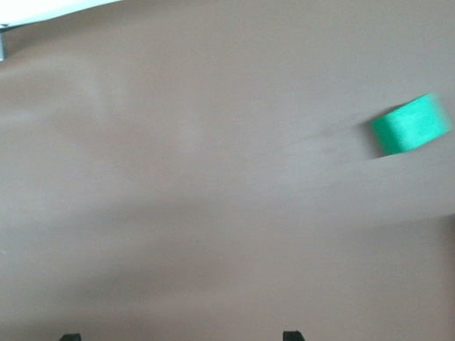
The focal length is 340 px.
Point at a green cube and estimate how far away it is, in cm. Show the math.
Location: (419, 121)
Edges: (401, 106), (421, 144)
Apparent size = sqrt((421 - 401)^2 + (144 - 106)^2) = 43 px
Actual size: about 4.9 cm
Distance from the camera = focal length * actual size / apparent size = 340 * 4.9 / 43 = 38.7 cm
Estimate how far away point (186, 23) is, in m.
0.432
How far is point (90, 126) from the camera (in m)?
0.449
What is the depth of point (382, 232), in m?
0.441
